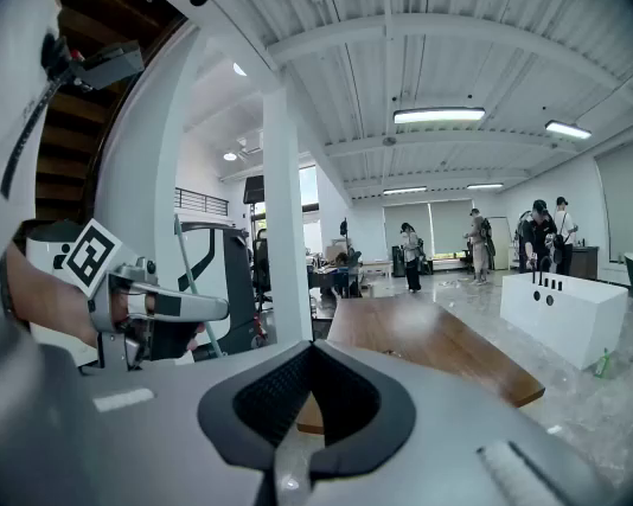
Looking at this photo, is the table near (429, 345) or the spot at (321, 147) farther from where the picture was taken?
the spot at (321, 147)
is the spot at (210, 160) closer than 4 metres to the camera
no
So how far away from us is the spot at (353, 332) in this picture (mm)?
728 millimetres
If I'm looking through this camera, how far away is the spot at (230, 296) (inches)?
47.9 inches
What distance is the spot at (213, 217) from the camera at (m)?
7.092 metres
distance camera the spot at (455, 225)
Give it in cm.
428.7 centimetres
